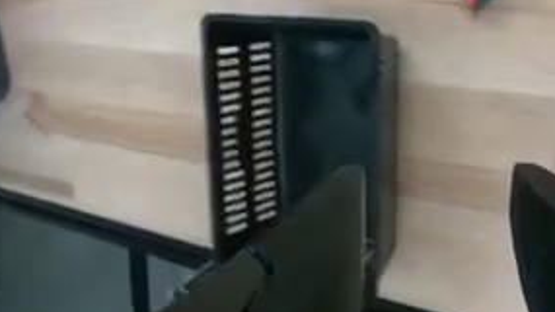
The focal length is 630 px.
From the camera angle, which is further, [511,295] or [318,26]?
[511,295]

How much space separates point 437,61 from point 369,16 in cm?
4.9

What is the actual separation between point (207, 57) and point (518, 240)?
0.28m

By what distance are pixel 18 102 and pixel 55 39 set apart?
0.08 metres

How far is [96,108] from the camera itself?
52.3 cm

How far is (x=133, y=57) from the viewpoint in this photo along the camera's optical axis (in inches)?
19.06

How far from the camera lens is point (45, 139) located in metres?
0.57

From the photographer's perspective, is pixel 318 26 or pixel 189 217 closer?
pixel 318 26

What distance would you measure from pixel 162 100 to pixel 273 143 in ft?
0.34

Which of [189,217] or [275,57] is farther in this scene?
[189,217]

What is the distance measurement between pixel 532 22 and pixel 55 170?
1.367 feet

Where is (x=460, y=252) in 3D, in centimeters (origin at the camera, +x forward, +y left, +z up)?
(36.9, -10.8, -5.7)

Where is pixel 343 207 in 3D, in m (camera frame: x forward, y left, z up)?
(0.090, -0.010, -0.007)

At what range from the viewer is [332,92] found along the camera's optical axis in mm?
390

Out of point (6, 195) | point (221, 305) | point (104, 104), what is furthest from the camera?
point (6, 195)

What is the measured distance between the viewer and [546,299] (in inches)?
3.66

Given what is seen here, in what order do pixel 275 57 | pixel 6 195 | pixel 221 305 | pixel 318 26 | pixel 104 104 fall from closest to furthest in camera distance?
1. pixel 221 305
2. pixel 318 26
3. pixel 275 57
4. pixel 104 104
5. pixel 6 195

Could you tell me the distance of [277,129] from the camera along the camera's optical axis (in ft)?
1.37

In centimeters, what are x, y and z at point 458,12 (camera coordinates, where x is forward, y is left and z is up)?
(32.9, -9.8, 7.7)

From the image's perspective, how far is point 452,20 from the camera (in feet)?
1.09

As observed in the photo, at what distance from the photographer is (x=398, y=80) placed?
0.36m

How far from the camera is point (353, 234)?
0.09 metres

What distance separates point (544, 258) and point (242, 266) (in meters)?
0.05
